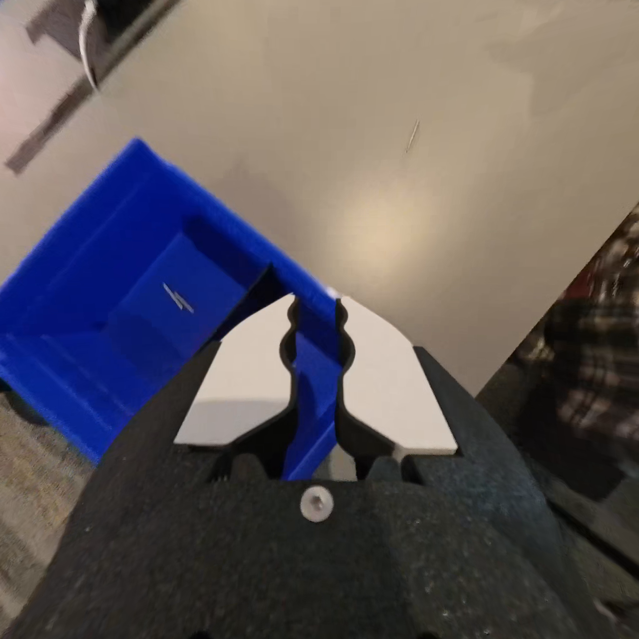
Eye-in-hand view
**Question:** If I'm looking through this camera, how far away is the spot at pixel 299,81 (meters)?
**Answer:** around 0.323 meters

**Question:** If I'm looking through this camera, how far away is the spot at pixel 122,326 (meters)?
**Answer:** around 0.308 meters

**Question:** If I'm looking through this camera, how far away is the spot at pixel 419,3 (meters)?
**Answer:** around 0.324 meters

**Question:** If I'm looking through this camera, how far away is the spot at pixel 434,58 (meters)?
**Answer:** around 0.320 meters

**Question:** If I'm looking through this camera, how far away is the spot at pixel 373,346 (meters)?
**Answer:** around 0.093 meters

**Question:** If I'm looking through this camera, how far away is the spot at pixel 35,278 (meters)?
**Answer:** around 0.223 meters

